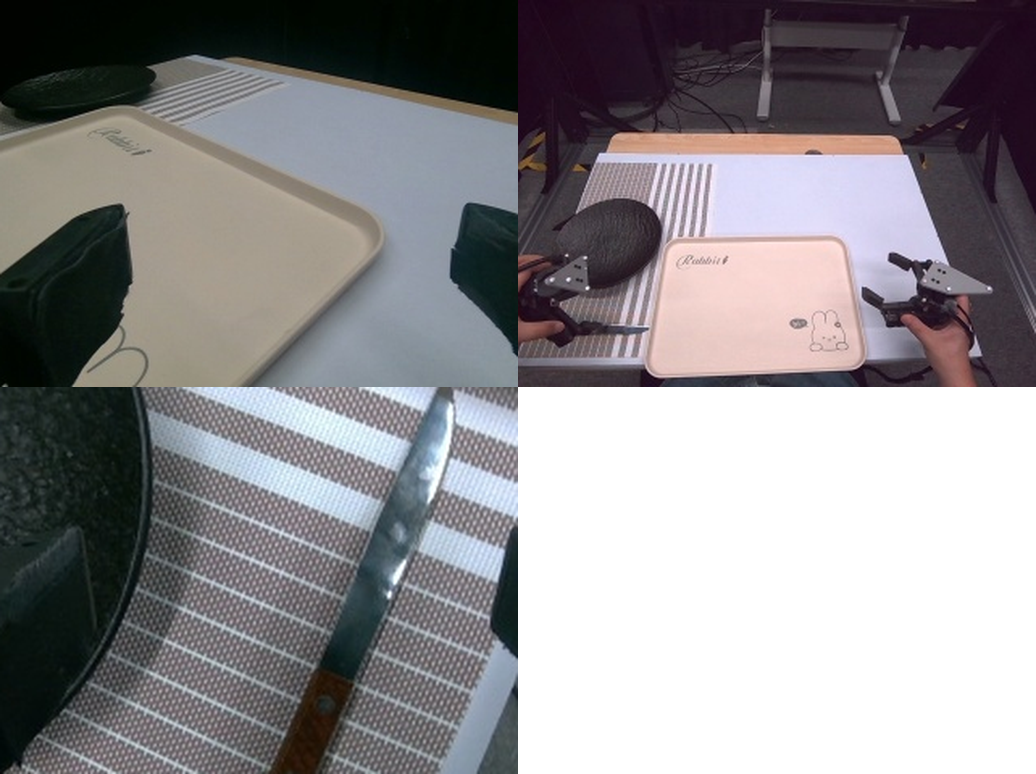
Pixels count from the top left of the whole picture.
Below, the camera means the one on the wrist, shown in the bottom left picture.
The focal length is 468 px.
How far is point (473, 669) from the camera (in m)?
0.157
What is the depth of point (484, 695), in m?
0.157
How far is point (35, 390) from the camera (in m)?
0.160
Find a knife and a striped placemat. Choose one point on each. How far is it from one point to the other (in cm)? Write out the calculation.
Knife: at (390, 558), depth ≈ 15.1 cm
Striped placemat: at (235, 525), depth ≈ 16.4 cm
Offset across the image ≈ 5.2 cm
Depth offset = 16.4 − 15.1 = 1.3 cm
Distance = √(offset across the image² + depth offset²) = √(5.2² + 1.3²) = 5.4 cm
